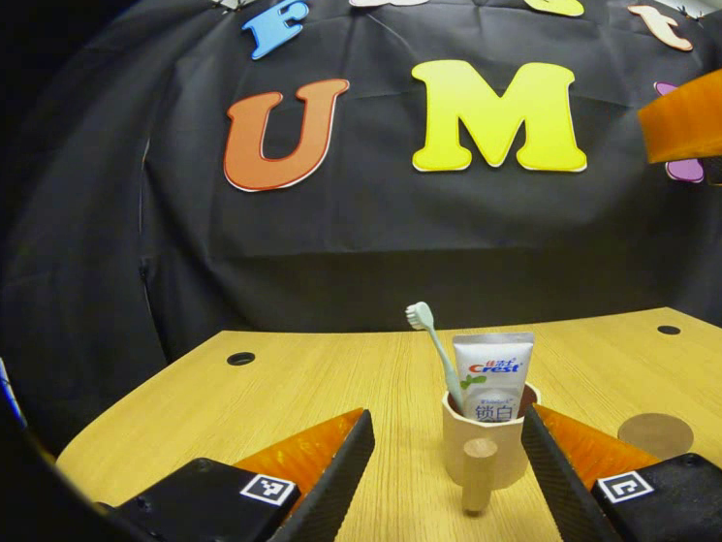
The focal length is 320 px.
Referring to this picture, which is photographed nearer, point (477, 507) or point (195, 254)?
point (477, 507)

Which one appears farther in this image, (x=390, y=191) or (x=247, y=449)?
(x=390, y=191)

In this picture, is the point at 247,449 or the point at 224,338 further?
the point at 224,338

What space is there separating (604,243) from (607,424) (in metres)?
0.429

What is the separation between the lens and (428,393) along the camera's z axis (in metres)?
0.356

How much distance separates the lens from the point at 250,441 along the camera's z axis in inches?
11.10

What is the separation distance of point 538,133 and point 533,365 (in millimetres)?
468

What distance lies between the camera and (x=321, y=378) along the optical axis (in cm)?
42.7

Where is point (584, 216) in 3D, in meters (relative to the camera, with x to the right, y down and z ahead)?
(0.410, -0.126, 0.462)

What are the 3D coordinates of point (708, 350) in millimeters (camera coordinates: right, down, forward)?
(548, 147, 241)

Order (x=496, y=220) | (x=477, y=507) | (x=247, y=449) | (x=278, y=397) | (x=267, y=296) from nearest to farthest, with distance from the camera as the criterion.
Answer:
(x=477, y=507)
(x=247, y=449)
(x=278, y=397)
(x=496, y=220)
(x=267, y=296)

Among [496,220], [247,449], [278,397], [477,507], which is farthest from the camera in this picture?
[496,220]

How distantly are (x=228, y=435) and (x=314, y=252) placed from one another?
0.404 metres

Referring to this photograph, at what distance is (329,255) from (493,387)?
1.565ft

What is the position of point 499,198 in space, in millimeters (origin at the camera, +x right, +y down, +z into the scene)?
(240, -152, 500)

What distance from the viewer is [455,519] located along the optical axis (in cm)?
15.3

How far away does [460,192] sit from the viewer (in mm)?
518

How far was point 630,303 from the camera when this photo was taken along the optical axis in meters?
0.480

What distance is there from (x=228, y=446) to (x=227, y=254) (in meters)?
0.468

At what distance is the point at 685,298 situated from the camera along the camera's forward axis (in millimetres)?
418

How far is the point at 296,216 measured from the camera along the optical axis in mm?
597

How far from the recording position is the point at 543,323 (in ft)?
1.739

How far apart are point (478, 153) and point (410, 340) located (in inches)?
16.02
